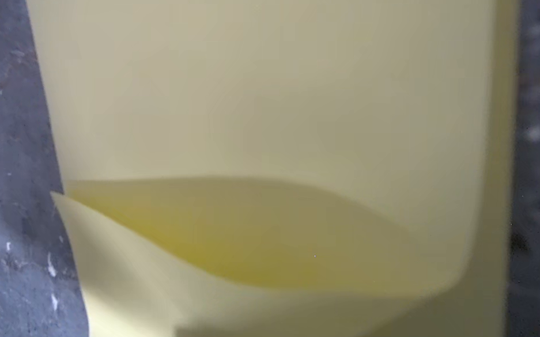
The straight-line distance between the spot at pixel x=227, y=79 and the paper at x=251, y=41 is 0.8 centimeters.
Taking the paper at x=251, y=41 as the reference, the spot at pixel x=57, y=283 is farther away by 5.2 centimeters.
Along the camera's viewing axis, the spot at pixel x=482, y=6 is 5.4 centimeters out.
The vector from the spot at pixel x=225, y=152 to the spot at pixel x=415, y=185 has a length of 3.3 centimeters.
